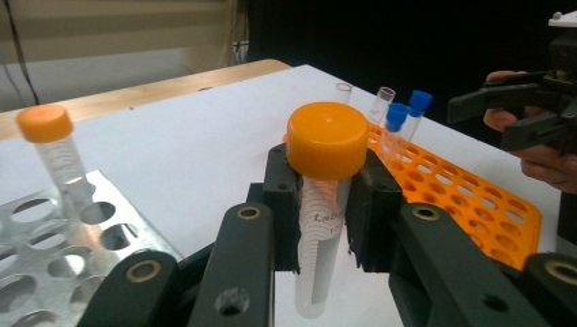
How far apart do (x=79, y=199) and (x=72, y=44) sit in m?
1.529

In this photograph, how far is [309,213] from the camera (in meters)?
0.092

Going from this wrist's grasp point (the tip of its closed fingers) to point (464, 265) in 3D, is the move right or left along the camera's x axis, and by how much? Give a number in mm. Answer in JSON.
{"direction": "right", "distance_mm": 24}

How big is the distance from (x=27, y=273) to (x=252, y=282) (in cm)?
14.4

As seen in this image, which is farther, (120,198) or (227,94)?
(227,94)

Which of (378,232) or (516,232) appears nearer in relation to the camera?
(378,232)

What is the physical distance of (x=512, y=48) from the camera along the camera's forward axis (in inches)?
34.68

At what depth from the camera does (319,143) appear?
8.0 cm

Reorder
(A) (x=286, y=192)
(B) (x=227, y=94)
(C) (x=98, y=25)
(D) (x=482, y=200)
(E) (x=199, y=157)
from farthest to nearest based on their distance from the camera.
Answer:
1. (C) (x=98, y=25)
2. (B) (x=227, y=94)
3. (E) (x=199, y=157)
4. (D) (x=482, y=200)
5. (A) (x=286, y=192)

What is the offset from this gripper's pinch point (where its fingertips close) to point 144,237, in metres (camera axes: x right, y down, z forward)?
(-0.088, 0.033, 0.048)

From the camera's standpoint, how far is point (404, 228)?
0.070 meters

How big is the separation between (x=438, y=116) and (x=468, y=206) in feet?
3.046

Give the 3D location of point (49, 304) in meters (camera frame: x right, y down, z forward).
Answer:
(-0.103, 0.061, 0.126)

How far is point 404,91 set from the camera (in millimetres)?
1153

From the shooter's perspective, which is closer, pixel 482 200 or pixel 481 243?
pixel 481 243

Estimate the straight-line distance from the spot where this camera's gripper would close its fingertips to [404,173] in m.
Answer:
0.215

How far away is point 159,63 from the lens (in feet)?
7.384

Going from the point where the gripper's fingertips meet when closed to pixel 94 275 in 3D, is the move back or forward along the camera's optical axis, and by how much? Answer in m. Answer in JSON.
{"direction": "forward", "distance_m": 0.026}

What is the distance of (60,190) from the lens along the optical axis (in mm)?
164

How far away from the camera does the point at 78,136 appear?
33.4 cm

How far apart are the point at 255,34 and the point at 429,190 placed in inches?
54.49

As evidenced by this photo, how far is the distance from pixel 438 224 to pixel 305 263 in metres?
0.054

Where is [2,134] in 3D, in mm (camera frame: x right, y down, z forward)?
(-338, -35, 347)

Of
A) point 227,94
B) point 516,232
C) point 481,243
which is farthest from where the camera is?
point 227,94

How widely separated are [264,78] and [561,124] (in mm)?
442

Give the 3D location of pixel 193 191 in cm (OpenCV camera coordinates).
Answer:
(-9.6, 2.8, 29.9)

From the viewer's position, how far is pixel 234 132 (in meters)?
0.396
